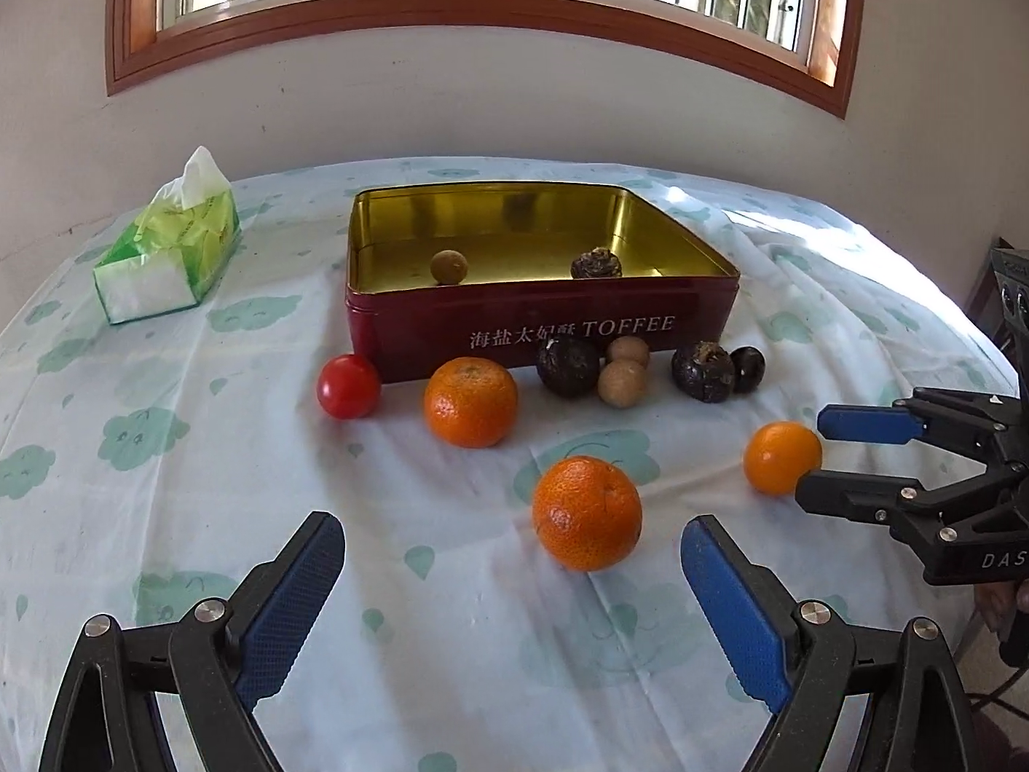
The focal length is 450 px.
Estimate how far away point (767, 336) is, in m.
0.29
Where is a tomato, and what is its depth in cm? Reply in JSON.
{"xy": [349, 386], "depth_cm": 19.2}
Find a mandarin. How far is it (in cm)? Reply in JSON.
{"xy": [469, 401], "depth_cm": 18.2}
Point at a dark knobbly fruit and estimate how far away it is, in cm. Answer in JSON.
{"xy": [596, 264], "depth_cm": 30.2}
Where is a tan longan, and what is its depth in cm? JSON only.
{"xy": [449, 266], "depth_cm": 29.0}
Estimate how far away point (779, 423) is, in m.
0.18
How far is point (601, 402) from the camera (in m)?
0.23
